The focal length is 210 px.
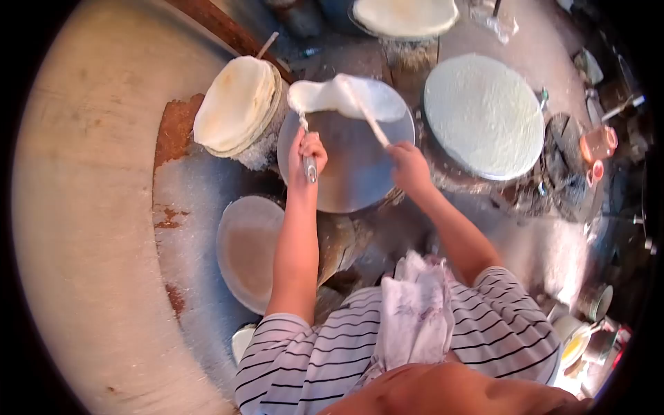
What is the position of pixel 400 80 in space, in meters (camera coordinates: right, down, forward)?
(0.290, -0.541, 0.811)

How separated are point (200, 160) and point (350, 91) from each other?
77.8 cm

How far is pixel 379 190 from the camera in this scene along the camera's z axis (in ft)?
1.636

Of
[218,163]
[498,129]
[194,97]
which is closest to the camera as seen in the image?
[498,129]

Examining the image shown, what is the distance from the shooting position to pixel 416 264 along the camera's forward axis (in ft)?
1.070

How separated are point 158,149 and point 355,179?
81.4 cm

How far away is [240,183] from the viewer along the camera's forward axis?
43.28 inches

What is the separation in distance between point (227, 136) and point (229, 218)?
0.266 meters

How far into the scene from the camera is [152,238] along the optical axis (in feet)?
2.010

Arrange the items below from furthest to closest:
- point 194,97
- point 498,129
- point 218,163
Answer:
point 218,163 > point 194,97 > point 498,129

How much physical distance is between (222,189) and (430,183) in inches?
38.49

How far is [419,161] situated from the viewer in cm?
39.4

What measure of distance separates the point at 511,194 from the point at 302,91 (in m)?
1.052

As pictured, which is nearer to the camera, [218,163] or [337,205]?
[337,205]

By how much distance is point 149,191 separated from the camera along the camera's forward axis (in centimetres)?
61.7

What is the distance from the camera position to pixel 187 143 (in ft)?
2.546

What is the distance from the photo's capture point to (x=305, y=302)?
12.71 inches

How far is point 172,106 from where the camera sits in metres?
0.636

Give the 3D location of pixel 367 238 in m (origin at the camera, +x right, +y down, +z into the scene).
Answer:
(0.152, 0.178, 0.996)

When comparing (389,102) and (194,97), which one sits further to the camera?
(194,97)

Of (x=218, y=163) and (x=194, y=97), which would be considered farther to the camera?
(x=218, y=163)

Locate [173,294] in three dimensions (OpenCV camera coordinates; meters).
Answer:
(-0.670, 0.389, 0.622)

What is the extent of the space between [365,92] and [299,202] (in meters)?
0.331
